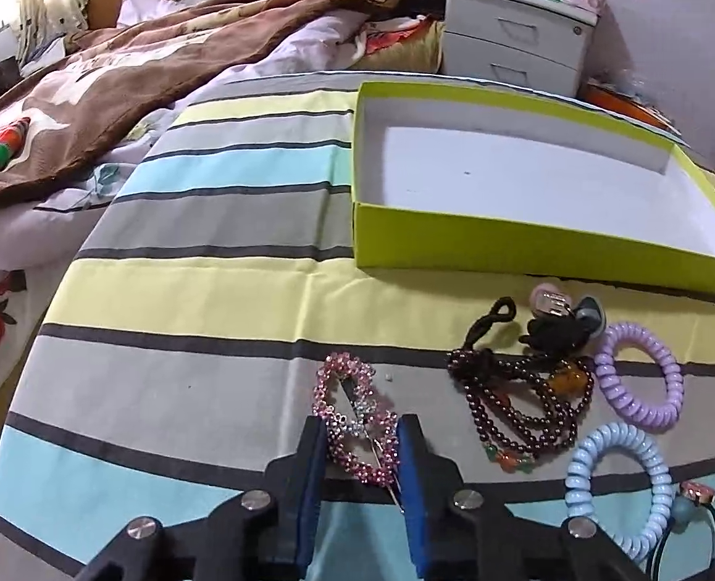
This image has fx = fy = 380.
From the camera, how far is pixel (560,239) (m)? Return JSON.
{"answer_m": 0.144}
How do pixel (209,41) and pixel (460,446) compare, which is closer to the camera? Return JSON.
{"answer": "pixel (460,446)"}
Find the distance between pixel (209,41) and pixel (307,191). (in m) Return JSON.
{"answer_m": 0.829}
